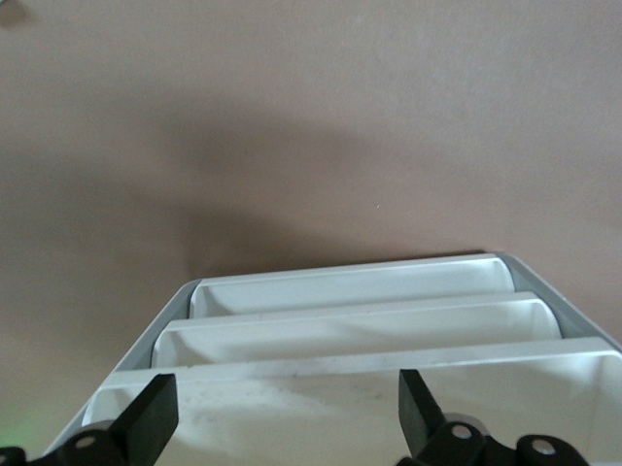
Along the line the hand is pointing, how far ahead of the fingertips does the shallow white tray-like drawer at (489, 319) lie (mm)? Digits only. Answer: 73
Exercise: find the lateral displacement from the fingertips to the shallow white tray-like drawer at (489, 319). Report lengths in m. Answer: right: 0.121
